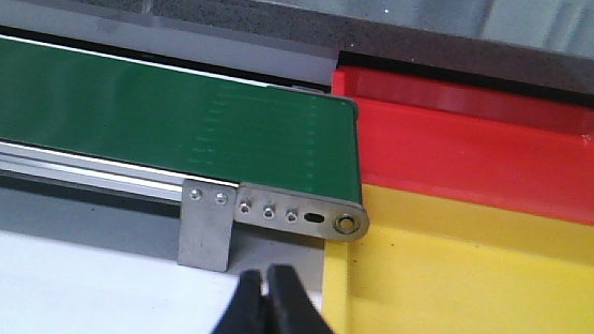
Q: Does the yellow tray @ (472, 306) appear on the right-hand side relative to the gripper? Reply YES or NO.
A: YES
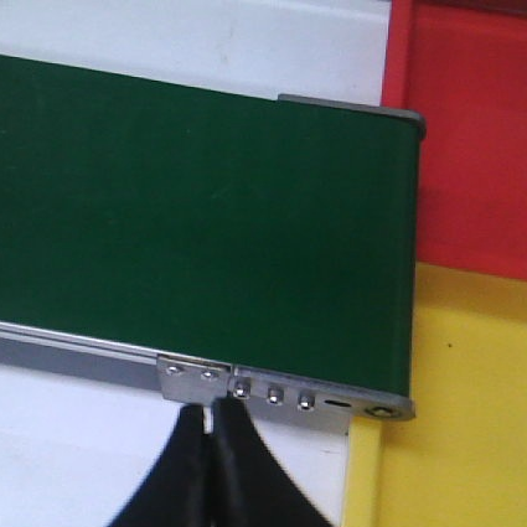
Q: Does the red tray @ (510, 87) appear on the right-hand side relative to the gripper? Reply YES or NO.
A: YES
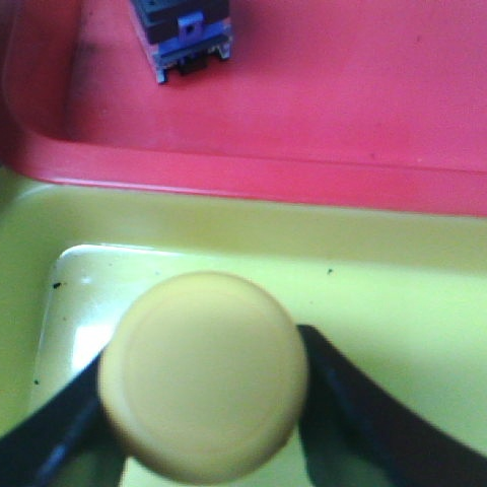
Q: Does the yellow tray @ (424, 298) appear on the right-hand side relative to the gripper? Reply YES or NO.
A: YES
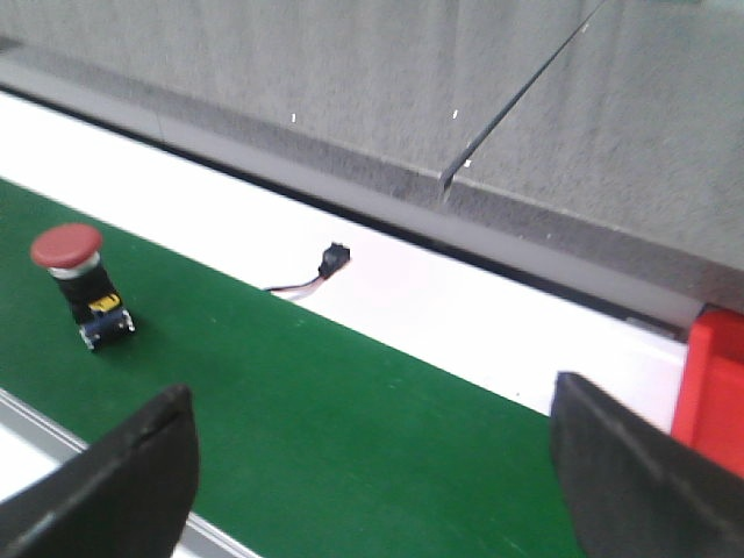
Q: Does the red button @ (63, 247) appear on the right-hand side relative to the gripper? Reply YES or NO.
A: NO
